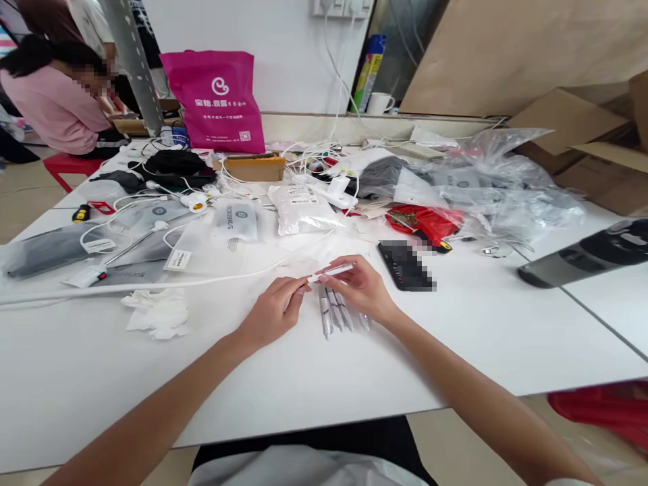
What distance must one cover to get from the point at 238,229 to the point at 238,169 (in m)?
0.324

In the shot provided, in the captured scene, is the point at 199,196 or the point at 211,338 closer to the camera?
the point at 211,338

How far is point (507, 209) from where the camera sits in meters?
0.604

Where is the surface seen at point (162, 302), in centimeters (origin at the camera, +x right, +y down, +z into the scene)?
(-28.3, 13.9, 33.6)

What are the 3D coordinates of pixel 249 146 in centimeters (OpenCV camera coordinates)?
(-29.5, -50.0, 81.0)

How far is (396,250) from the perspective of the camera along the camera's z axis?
20.88 inches

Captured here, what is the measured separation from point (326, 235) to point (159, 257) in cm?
37.4

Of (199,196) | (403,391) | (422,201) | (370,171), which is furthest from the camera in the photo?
(370,171)

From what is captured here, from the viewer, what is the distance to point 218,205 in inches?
20.70

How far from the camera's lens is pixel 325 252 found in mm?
509

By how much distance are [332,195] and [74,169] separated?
5.954 ft

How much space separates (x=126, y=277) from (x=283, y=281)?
29.3cm

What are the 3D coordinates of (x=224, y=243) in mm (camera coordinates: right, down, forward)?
(-230, 1, 465)

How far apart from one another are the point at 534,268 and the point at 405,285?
1.165 ft

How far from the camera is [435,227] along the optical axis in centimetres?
55.2

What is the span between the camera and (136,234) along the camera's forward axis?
446mm

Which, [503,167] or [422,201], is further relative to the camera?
[503,167]

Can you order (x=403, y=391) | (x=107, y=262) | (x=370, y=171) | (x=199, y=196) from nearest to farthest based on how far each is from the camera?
(x=403, y=391) < (x=107, y=262) < (x=199, y=196) < (x=370, y=171)

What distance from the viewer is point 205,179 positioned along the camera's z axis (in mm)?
609

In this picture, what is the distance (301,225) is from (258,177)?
1.078ft

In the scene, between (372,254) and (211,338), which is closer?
(211,338)

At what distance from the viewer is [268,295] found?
31.6 centimetres

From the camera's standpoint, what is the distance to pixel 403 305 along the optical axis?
1.540 feet
